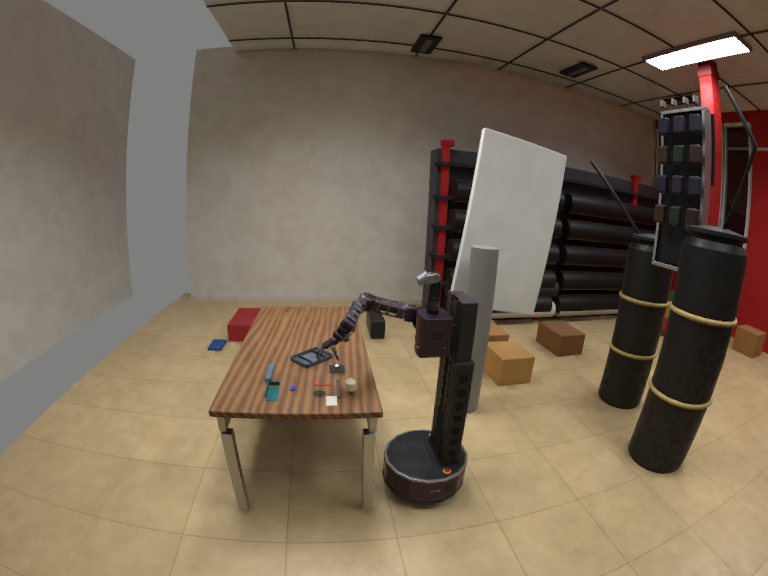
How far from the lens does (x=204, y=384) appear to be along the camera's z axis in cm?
313.9

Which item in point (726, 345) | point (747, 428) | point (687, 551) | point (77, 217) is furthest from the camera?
point (77, 217)

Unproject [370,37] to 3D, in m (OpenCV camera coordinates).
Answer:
(-0.201, -3.736, 4.602)

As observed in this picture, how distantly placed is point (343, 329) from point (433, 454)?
39.84 inches

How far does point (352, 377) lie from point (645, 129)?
8.35 meters

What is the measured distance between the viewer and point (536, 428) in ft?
8.88

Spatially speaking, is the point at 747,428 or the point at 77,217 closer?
the point at 747,428

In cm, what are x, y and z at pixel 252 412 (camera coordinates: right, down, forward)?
(-61.9, 58.6, 158.8)

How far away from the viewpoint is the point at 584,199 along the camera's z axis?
191.35 inches

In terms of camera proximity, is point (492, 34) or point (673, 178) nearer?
point (673, 178)

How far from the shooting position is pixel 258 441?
2440mm

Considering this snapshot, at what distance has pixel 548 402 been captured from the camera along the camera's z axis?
3098mm

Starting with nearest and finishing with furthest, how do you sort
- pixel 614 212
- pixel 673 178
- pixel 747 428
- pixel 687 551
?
pixel 687 551
pixel 673 178
pixel 747 428
pixel 614 212

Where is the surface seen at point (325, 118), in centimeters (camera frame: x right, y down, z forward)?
(-92.5, -268.0, 534.1)

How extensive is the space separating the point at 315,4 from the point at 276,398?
14.591ft

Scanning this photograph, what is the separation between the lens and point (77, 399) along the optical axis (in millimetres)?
2473

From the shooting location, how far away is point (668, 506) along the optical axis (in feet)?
5.32

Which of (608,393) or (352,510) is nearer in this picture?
(352,510)

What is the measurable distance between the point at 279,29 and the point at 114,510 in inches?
224.80

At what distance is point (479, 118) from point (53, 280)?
694.8 centimetres

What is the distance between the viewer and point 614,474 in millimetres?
2046

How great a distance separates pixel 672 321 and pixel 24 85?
659.7cm

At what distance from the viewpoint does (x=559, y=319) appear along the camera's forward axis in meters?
5.55
